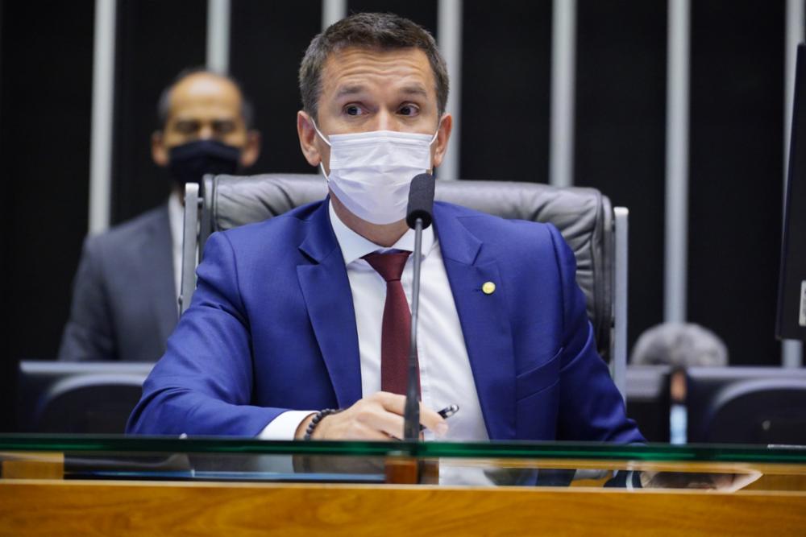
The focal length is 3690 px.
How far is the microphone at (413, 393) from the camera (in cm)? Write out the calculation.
Edges: (422, 174), (408, 439)
Real span across the line of sight: about 31.0 cm
Span in the image = sqrt((422 - 408)^2 + (439 - 174)^2) = 265 px
Depth = focal length * real span / span in the image = 3690 * 31.0 / 265 = 431.7 cm
